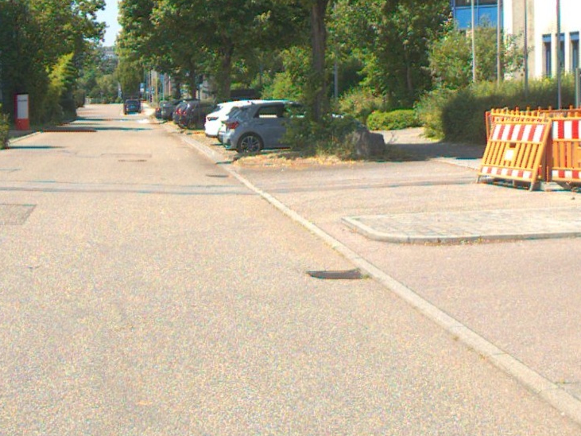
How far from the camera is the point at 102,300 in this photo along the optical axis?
1026cm

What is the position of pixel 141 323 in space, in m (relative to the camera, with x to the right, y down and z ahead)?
(-1.07, 0.72, 9.25)

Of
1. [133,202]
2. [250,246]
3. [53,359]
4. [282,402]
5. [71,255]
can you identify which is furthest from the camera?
[133,202]

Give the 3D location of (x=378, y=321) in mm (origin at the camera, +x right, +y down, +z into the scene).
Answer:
(636, 709, 9432)

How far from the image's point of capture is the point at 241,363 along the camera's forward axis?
309 inches

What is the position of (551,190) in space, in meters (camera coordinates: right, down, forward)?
(3.93, -0.40, 19.62)

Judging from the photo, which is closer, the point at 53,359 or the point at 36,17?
the point at 53,359

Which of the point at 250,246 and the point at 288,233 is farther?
the point at 288,233

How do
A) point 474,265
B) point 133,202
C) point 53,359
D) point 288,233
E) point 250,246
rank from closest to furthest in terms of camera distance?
point 53,359 → point 474,265 → point 250,246 → point 288,233 → point 133,202

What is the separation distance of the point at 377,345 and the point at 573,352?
1245 millimetres

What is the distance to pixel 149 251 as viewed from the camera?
1363 cm

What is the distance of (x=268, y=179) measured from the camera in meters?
25.8

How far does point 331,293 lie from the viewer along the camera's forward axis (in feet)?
35.2

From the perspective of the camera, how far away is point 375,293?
10.8 meters

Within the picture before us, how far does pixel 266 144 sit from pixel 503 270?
2317 centimetres

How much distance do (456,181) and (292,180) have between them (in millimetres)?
3655

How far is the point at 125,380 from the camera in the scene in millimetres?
7416

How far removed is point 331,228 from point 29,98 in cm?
5818

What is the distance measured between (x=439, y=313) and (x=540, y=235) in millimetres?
4440

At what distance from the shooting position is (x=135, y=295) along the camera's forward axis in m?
10.5

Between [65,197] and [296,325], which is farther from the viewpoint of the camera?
[65,197]

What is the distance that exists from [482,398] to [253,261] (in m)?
6.16

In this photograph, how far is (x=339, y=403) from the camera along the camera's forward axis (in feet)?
22.5
